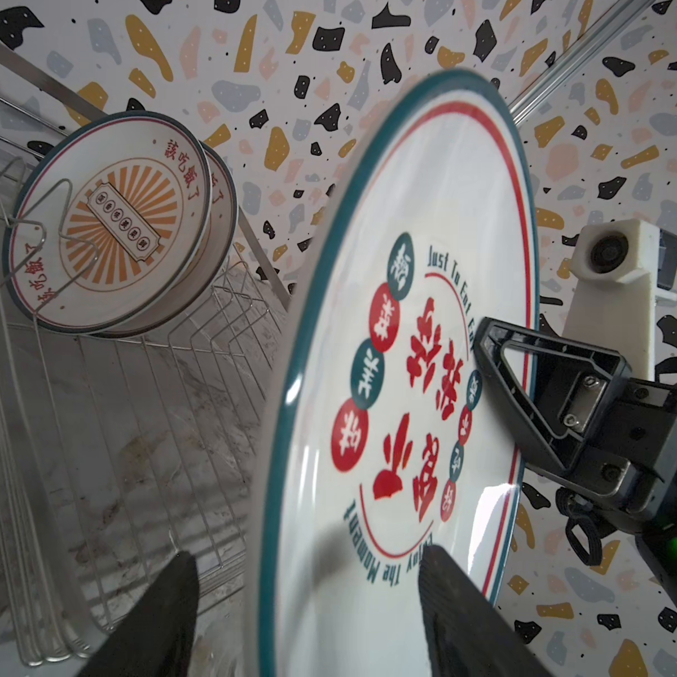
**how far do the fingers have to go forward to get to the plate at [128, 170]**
Approximately 25.8 cm.

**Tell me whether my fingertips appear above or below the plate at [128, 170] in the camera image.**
Below.

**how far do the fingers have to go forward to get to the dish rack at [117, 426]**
Approximately 18.5 cm.

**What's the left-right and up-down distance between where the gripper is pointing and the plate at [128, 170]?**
13.8 cm left; 7.3 cm up.

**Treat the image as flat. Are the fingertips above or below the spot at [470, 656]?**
Above.

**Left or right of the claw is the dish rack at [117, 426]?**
Left.

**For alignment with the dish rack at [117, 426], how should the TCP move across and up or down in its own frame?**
15.4 cm left; 10.0 cm down.

